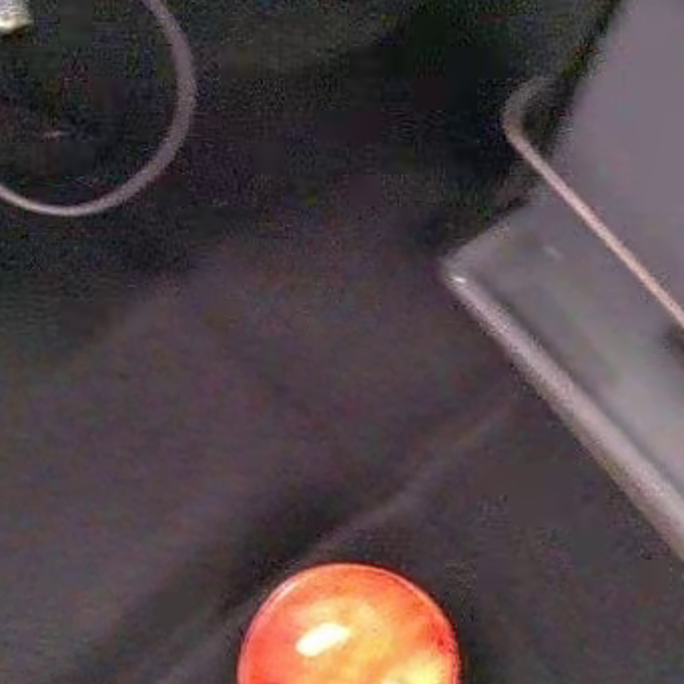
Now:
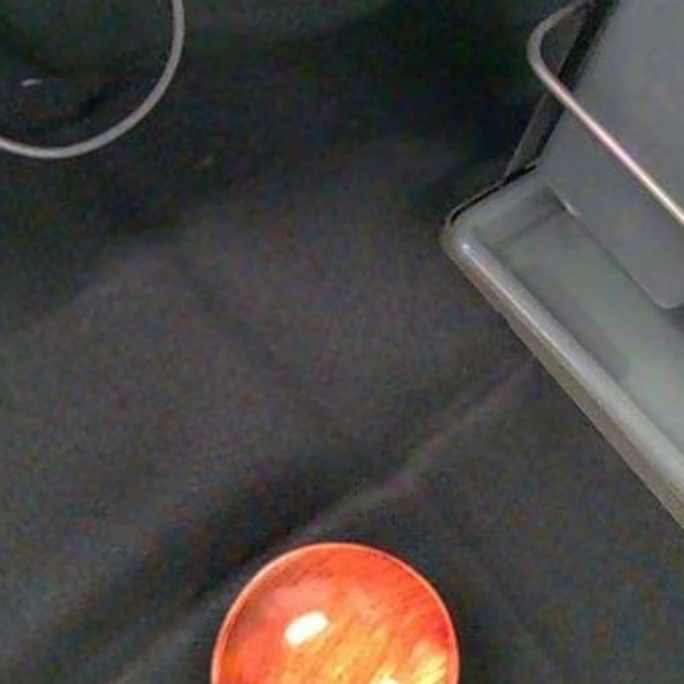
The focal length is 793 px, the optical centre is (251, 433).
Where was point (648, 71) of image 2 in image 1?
[613, 142]
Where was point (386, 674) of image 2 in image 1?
[393, 678]
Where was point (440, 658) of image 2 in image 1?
[441, 663]
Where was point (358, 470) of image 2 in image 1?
[364, 490]
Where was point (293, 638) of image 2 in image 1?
[310, 647]
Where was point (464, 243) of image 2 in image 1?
[458, 277]
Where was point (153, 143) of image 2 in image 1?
[169, 187]
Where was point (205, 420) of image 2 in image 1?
[226, 449]
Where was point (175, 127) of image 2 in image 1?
[188, 170]
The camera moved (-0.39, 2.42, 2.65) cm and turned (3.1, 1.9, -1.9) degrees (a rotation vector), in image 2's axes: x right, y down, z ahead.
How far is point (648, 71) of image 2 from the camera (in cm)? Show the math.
Match in image 1: (613, 142)
Lens distortion: small
Corrected for the turn = (613, 142) rotated by (-3.1, -1.9, 1.9) degrees = (584, 205)
Parallax in y = 205 - 71 = 134 px
Pixels from centre = 205 - 433 = -228 px
Depth = (focal length × move down - pixels from centre × move ahead) / parallax = (793 × 2.42 - (-228) × 2.65) / 134 = (1919.06 - (-604.2)) / 134 = 2523.26 / 134 = 18.8 cm
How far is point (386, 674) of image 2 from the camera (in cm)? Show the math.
Match in image 1: (393, 678)
Lens distortion: small
Corrected for the turn = (393, 678) rotated by (-3.1, -1.9, 1.9) degrees = (359, 729)
Parallax in y = 729 - 674 = 55 px
Pixels from centre = 729 - 433 = 296 px
Depth = (focal length × move down - pixels from centre × move ahead) / parallax = (793 × 2.42 - 296 × 2.65) / 55 = (1919.06 - 784.4) / 55 = 1134.66 / 55 = 20.6 cm
